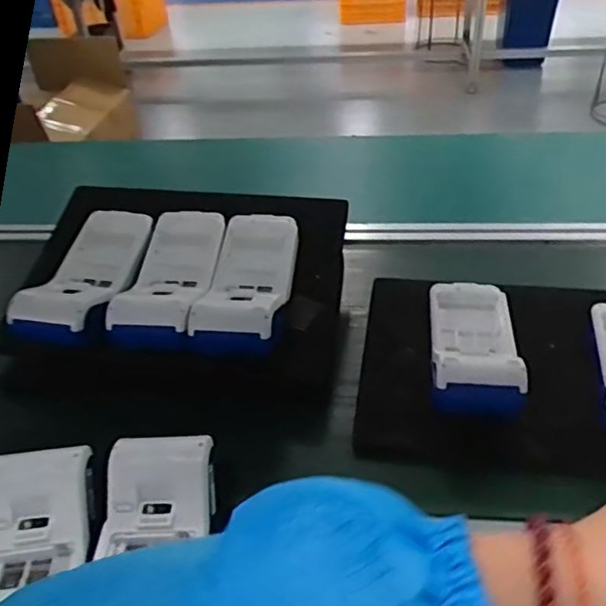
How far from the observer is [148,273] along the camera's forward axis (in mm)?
634

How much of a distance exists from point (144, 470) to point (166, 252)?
268mm

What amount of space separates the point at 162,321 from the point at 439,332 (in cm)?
27.9

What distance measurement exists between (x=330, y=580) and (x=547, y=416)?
1.349 ft

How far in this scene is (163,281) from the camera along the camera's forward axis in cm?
63.0

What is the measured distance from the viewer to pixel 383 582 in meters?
0.192

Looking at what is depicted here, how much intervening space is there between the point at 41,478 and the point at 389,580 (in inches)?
14.21

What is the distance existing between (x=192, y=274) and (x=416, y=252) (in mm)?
314

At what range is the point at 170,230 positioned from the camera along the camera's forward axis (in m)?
0.675

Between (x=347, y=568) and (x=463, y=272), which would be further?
(x=463, y=272)

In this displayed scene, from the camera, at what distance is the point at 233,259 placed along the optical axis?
63.7cm

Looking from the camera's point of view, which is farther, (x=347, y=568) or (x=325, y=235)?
(x=325, y=235)

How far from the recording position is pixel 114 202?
2.237 ft

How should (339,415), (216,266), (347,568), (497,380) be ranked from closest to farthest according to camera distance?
1. (347,568)
2. (497,380)
3. (339,415)
4. (216,266)

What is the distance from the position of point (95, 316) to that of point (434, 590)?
44.8 centimetres

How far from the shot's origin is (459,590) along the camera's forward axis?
7.53 inches

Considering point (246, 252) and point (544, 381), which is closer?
point (544, 381)

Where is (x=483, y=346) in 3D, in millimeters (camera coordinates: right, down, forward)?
(185, 44, 614)

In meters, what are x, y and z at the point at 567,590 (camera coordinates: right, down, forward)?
(0.081, 0.088, 0.182)

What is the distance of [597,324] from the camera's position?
0.614m

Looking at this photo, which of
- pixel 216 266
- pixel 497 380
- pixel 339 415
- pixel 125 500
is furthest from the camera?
pixel 216 266

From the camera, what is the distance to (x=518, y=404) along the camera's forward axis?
0.519 metres

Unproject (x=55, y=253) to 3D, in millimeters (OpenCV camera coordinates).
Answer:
(-289, -58, 714)
